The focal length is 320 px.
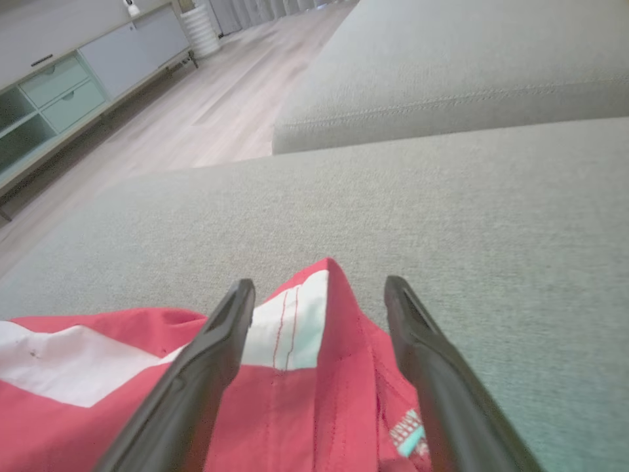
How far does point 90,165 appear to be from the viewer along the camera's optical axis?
185.3 centimetres

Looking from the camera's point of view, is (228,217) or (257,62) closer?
(228,217)

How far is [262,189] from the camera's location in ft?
1.024

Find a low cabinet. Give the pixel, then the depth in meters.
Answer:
[26,99], 1.724 meters

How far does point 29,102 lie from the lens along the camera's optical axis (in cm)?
174.9

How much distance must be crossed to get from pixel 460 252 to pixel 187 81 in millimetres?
2902

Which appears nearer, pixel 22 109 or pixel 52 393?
pixel 52 393

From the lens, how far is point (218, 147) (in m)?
1.447

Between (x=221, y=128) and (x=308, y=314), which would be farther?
(x=221, y=128)

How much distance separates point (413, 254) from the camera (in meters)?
0.189

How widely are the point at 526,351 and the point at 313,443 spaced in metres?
0.096

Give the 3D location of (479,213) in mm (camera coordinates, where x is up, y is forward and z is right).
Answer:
(14, 198, 101)

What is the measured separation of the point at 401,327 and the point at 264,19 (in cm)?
411.6

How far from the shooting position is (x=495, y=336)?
0.458 ft

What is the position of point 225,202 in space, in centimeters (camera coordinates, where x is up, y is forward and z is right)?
(3.1, 31.5, -8.6)

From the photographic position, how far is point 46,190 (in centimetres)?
180.2

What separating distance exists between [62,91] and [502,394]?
2.491m

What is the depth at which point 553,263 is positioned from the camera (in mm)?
157
